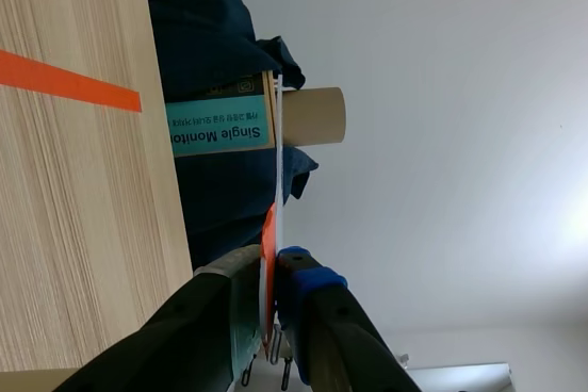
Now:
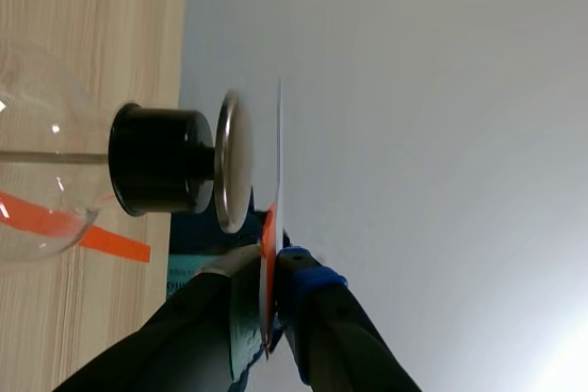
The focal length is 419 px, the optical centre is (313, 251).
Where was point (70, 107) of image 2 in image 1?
out of view
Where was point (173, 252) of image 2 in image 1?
[170, 100]
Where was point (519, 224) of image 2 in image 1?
[575, 19]
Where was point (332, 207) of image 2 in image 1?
[349, 29]
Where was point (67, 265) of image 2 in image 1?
[32, 117]
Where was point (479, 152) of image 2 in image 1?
out of view
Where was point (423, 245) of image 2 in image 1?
[457, 63]
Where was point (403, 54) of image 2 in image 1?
out of view
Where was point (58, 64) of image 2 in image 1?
out of view
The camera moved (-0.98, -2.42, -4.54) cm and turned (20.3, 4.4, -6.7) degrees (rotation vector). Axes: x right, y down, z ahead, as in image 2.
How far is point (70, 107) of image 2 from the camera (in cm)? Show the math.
In image 1: out of view, so can't triangulate
Depth ≈ 30.9 cm
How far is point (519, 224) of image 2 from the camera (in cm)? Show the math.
In image 1: (575, 19)
Lens distortion: small
Without the rotation = (575, 19) rotated by (-20.3, -4.4, 6.7) degrees = (522, 217)
Disparity in y = 217 − 224 = -7 px, too small to triangulate
Depth ≈ 119.0 cm
